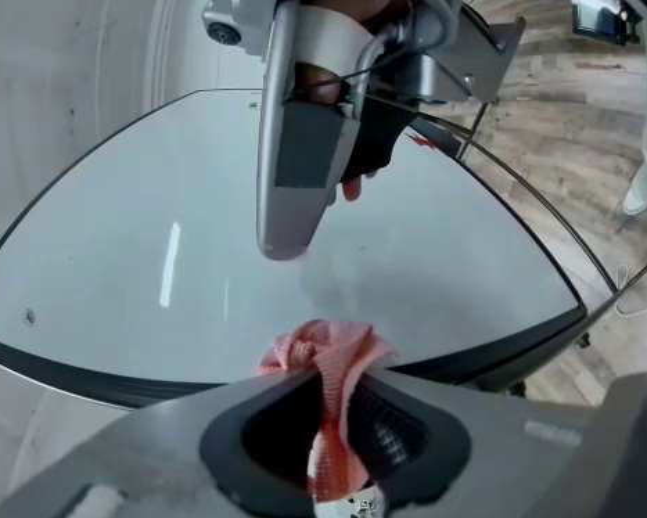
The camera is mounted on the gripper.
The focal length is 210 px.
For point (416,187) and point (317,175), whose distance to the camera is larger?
point (416,187)
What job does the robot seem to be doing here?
Wiping down a white surface.
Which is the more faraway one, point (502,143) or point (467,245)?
point (502,143)
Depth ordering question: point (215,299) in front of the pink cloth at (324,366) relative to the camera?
no
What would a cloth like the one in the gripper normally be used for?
It is normally used for wiping and cleaning surfaces.
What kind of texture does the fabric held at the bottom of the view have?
It has a bumpy, waffle-like texture.
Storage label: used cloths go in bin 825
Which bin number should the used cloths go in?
The used cloths should go in bin 825.
